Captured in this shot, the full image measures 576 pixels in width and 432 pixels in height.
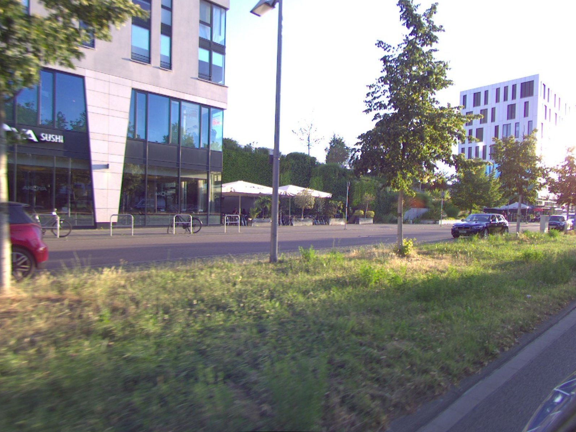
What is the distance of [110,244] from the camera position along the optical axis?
11.9m

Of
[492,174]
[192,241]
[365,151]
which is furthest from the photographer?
[492,174]

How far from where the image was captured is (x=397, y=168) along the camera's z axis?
30.7 ft

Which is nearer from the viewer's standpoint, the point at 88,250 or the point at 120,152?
the point at 88,250

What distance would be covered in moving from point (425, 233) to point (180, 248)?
15.9 meters

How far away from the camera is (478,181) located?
4441 centimetres

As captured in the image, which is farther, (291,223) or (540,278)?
(291,223)

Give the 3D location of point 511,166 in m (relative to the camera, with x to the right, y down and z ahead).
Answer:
(10.42, -2.24, 16.94)

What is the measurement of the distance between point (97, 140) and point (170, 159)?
3.77m

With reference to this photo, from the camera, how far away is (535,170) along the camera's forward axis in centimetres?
1673

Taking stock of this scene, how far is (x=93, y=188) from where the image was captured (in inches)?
660

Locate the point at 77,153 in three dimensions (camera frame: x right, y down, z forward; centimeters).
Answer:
(-985, -281, 1638)

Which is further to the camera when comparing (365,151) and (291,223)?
(291,223)

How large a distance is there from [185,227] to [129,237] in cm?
308

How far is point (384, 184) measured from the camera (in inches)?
401

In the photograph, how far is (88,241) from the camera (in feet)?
41.4

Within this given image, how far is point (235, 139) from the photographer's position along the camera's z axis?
1525 inches

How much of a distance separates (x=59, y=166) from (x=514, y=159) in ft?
70.0

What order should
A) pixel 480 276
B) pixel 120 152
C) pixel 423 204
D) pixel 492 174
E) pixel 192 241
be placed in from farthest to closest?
pixel 492 174, pixel 423 204, pixel 120 152, pixel 192 241, pixel 480 276

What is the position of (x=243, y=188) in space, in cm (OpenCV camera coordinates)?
(-303, -183, 2406)

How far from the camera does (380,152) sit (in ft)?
32.6

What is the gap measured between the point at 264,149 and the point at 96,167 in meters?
24.2

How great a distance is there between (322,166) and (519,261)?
2994 cm
